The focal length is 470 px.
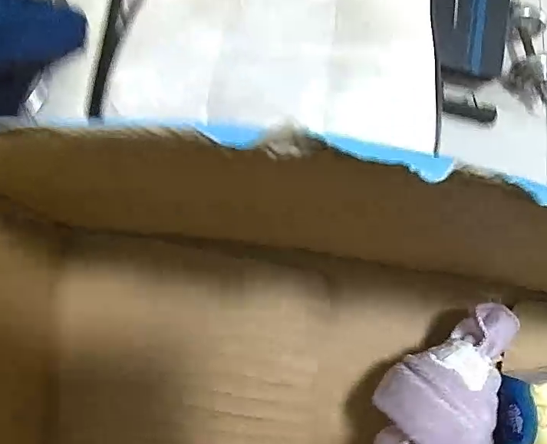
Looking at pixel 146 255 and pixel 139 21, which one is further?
pixel 139 21

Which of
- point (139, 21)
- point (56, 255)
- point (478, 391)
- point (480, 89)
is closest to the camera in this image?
point (478, 391)

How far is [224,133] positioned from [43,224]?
0.12m

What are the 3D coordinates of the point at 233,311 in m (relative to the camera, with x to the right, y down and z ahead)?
(-0.018, 0.040, 0.211)

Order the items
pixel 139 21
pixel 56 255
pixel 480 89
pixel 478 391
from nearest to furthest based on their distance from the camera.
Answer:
pixel 478 391 < pixel 56 255 < pixel 139 21 < pixel 480 89

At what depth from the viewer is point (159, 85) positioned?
1.983ft

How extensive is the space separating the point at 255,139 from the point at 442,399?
4.89 inches

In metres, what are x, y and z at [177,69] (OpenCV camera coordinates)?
(-0.135, -0.210, 0.611)

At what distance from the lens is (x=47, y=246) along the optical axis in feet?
0.62

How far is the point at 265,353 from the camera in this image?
0.680 feet

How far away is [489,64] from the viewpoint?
3.125ft

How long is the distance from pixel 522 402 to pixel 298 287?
109 millimetres

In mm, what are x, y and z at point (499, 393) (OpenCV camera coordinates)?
(91, 68, 165)

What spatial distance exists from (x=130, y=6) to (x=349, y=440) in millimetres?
689

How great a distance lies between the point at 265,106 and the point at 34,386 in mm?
485

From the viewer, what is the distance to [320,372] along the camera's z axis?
0.20 m

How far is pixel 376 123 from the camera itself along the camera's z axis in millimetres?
602

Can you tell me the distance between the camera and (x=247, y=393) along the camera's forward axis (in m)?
0.20

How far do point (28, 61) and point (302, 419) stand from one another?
60.1cm

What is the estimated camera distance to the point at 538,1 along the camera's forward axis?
3.683 feet

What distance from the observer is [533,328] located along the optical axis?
0.631ft

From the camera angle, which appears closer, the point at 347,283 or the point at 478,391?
the point at 478,391
